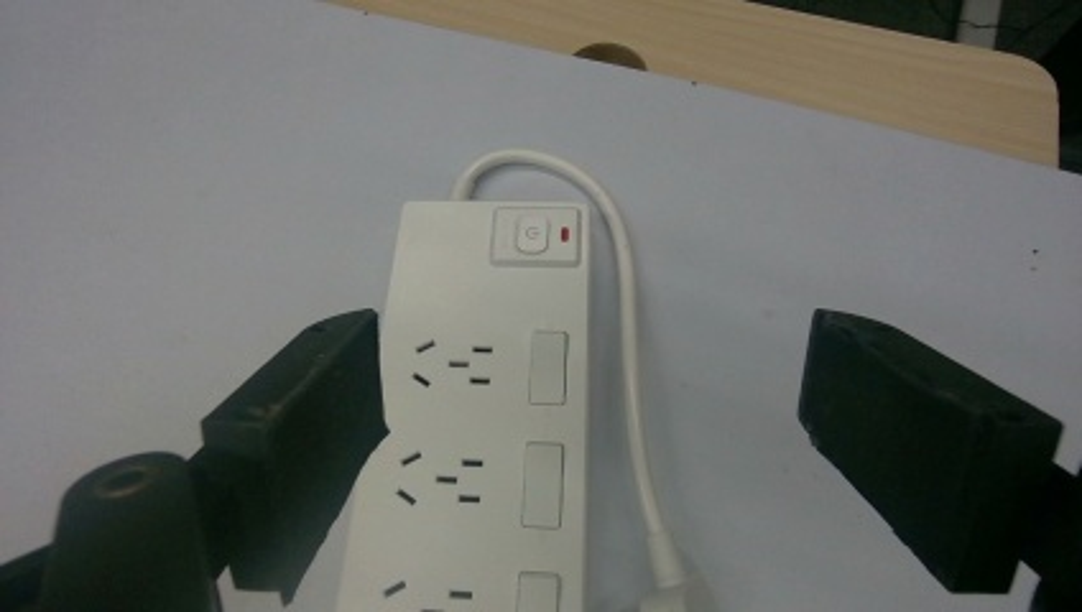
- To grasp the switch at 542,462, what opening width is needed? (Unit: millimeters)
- Maybe 15 mm.
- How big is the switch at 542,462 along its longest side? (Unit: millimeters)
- 28 mm or so.
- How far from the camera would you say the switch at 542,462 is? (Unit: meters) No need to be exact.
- 0.20 m.
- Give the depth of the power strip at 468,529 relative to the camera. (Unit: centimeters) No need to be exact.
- I'd say 20 cm.
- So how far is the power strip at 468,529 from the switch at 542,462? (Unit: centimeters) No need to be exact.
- About 3 cm.
